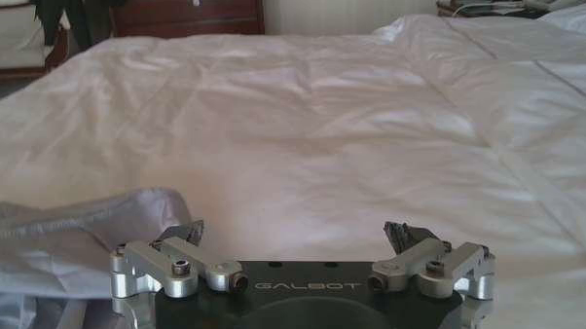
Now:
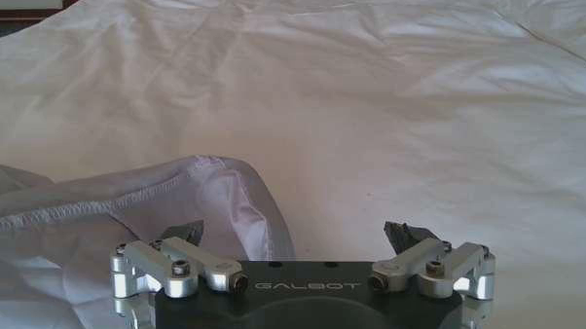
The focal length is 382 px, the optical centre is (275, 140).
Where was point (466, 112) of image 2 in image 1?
[350, 148]
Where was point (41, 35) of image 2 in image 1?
[28, 99]
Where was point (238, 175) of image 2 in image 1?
[168, 198]
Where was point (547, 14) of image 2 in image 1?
[437, 66]
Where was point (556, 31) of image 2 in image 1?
[440, 81]
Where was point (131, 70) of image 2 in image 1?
[103, 127]
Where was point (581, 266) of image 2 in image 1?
[386, 244]
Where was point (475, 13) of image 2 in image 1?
[389, 66]
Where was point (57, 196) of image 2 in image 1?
[47, 216]
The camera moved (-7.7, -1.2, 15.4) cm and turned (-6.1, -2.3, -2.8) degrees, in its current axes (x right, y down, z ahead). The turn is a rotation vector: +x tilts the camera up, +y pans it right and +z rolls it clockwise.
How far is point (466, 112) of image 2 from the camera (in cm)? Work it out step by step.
Match in image 1: (350, 148)
Lens distortion: small
With the camera's turn undone = (350, 148) rotated by (6.1, 2.3, 2.8) degrees = (367, 111)
Disparity in x = 367 − 466 = -99 px
Pixels from centre = 367 − 275 = 92 px
Depth = (focal length × move right − pixels from centre × move ahead) ÷ disparity = (382 × (-7.7) − 92 × 15.4) ÷ (-99) = (-2941.4 − 1416.8) ÷ (-99) = -4358.2 ÷ (-99) = 44.0 cm
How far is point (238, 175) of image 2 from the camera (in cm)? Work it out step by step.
Match in image 1: (168, 198)
Lens distortion: small
With the camera's turn undone = (168, 198) rotated by (6.1, 2.3, 2.8) degrees = (184, 152)
Disparity in x = 184 − 238 = -54 px
Pixels from centre = 184 − 275 = -91 px
Depth = (focal length × move right − pixels from centre × move ahead) ÷ disparity = (382 × (-7.7) − (-91) × 15.4) ÷ (-54) = (-2941.4 − (-1401.4)) ÷ (-54) = -1540 ÷ (-54) = 28.5 cm
